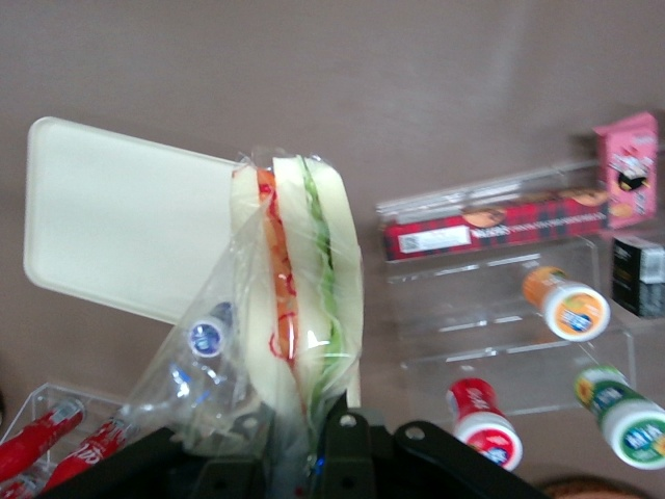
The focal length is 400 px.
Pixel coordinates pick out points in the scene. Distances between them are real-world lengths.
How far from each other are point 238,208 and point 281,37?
44.4cm

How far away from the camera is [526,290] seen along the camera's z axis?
47.3 cm

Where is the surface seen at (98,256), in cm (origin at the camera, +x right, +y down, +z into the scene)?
(-37.5, 1.0, 62.3)

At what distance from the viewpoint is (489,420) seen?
35.5cm

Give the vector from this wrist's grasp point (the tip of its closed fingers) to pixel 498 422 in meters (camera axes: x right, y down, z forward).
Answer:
(0.153, 0.100, 0.199)

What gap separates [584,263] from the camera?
0.522 m

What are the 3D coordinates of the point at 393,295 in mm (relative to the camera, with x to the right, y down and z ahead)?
(80, 65, 572)

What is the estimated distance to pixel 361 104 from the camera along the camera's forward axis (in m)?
0.527

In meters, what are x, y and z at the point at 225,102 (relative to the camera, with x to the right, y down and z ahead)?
(-0.153, -0.204, 0.549)

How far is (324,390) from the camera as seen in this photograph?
0.128 meters

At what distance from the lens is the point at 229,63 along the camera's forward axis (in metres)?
0.538

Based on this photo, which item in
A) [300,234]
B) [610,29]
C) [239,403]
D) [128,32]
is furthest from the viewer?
[128,32]

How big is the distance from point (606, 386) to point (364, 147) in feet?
1.254

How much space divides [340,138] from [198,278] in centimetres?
29.6

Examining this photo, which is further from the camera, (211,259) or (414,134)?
(211,259)

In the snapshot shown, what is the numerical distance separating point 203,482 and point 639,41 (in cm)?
62.2

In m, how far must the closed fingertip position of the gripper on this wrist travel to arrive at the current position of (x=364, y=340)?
0.448

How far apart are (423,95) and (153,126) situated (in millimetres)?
379

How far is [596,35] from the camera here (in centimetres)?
47.5

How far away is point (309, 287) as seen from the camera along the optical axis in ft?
0.477

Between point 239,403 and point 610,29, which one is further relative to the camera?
point 610,29

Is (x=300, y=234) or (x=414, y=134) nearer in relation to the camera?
(x=300, y=234)

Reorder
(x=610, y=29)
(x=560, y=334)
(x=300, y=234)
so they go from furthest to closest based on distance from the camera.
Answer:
(x=610, y=29) > (x=560, y=334) > (x=300, y=234)

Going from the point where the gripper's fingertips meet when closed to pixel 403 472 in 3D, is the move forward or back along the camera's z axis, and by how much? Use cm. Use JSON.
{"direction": "back", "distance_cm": 5.8}

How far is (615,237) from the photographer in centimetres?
43.1

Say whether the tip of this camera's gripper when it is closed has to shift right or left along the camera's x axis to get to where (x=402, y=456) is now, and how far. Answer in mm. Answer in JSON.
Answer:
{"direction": "right", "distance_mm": 26}

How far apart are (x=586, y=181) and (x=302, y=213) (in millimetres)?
479
